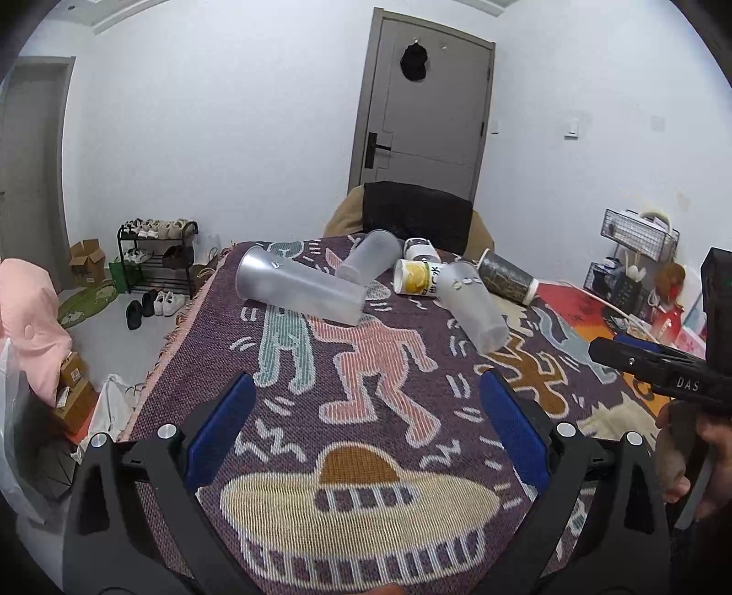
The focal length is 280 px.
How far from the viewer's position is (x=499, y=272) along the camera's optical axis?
530 mm

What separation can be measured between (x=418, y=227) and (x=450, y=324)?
1.237ft

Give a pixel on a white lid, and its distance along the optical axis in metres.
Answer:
[531, 292], 0.504 metres

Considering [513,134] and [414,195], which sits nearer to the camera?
[414,195]

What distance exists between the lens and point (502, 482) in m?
0.20

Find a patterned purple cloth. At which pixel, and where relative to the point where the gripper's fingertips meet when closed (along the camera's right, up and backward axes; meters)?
(366, 411), offset (0.001, -0.086, -0.140)

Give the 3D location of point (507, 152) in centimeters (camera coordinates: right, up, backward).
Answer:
(85.9, 85.8, -140.2)

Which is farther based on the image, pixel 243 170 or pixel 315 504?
pixel 243 170

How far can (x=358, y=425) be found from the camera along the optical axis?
254 millimetres

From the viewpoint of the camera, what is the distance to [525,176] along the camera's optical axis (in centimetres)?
127.0

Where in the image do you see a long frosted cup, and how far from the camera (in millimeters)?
[298,290], 390 millimeters

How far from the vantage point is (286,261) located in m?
0.40

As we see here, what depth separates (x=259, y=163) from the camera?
156.2cm

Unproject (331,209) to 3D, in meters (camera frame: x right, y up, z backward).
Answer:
(-0.222, 0.547, -1.776)

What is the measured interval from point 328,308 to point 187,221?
1682 mm

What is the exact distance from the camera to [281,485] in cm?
18.1

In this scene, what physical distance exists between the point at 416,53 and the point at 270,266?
1.79 m

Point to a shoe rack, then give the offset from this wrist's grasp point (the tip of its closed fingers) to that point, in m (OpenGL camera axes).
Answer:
(158,252), offset (-1.488, 0.331, -1.474)

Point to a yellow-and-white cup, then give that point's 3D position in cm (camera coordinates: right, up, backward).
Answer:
[416, 277], at (8.7, 2.8, -47.9)

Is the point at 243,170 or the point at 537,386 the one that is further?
the point at 243,170

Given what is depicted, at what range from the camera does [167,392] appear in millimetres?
221

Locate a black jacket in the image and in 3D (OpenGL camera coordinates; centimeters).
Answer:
(416,215), at (13.8, 21.3, -74.0)

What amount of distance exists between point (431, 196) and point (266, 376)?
66.7cm
